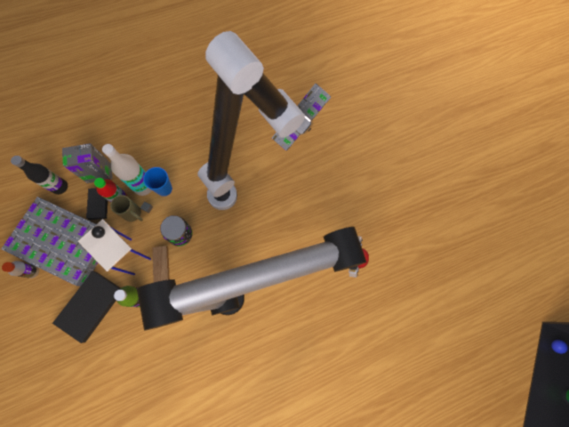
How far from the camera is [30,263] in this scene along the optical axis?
1.179m

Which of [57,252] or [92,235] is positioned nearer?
[92,235]

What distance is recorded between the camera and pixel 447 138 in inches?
55.51

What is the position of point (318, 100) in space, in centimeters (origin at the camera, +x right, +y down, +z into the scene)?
(10.8, -35.6, 112.7)

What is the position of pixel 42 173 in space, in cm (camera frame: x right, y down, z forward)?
(-77.5, -12.7, 114.0)

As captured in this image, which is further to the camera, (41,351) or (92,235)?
(41,351)

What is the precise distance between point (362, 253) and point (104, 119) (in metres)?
1.111

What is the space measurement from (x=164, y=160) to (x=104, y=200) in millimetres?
252

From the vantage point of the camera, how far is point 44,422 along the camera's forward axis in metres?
1.081

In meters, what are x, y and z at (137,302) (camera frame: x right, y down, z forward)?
(-0.453, 0.275, 1.098)

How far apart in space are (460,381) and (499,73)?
48.62 inches

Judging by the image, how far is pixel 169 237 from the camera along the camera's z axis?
1.146 meters

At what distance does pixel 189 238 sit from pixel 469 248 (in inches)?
39.45

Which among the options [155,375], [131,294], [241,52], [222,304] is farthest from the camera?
[155,375]

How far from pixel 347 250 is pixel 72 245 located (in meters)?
0.914

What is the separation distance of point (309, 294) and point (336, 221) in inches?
10.85

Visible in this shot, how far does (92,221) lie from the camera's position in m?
1.252

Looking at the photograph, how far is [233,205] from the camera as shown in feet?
4.223

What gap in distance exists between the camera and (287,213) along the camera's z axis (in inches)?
51.00

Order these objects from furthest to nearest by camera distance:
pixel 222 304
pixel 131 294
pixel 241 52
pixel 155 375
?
pixel 155 375 > pixel 131 294 > pixel 222 304 > pixel 241 52

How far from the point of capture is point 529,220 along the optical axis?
1334mm

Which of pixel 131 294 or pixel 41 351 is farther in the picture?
pixel 41 351

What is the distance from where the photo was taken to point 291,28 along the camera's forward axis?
1.516 m
